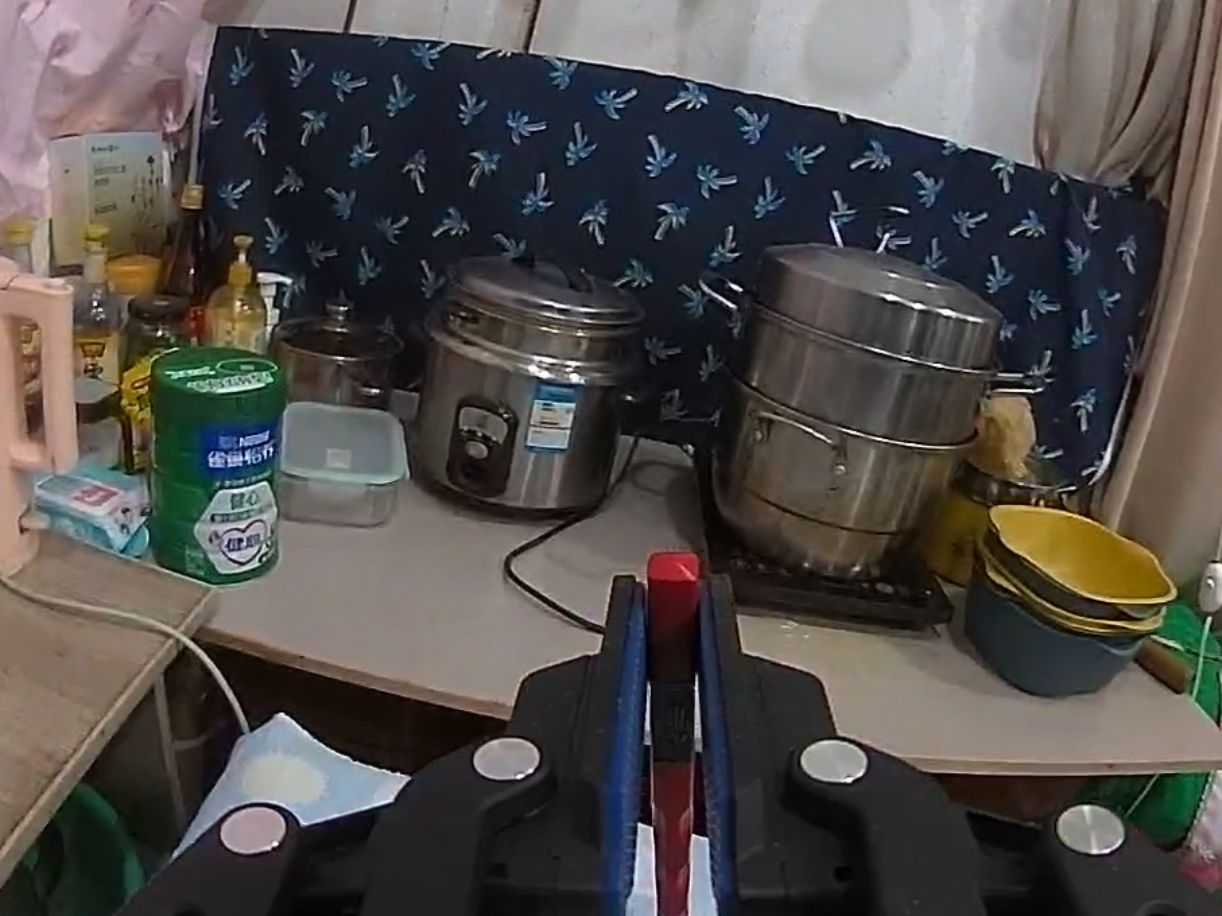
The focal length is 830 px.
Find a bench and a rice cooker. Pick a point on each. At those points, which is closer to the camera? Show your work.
Bench: at (400, 600), depth ~ 71.2 cm
Rice cooker: at (528, 391), depth ~ 85.9 cm
Comparison: 71.2 < 85.9
Answer: bench
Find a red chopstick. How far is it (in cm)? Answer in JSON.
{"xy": [672, 802], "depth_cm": 11.5}
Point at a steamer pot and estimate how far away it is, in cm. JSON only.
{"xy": [862, 414], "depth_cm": 79.4}
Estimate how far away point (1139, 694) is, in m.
0.807
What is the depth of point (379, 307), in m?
1.156
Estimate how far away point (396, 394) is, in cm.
107.9
